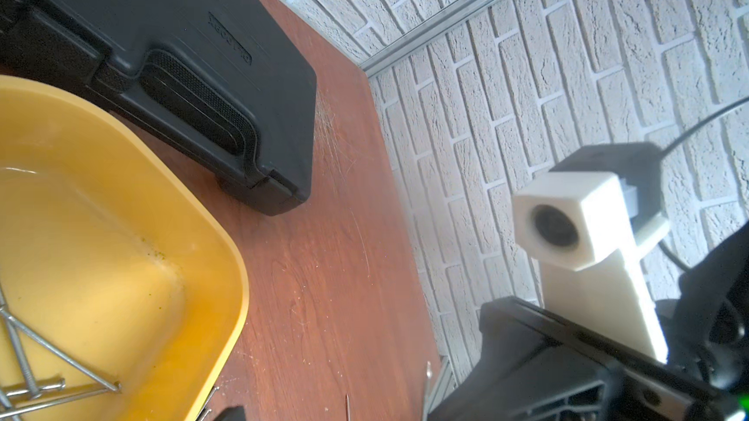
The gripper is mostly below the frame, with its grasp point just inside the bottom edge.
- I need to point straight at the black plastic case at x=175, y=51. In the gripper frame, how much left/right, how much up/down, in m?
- left 0.129 m, up 0.110 m
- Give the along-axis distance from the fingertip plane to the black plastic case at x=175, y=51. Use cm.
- approx. 17.6 cm
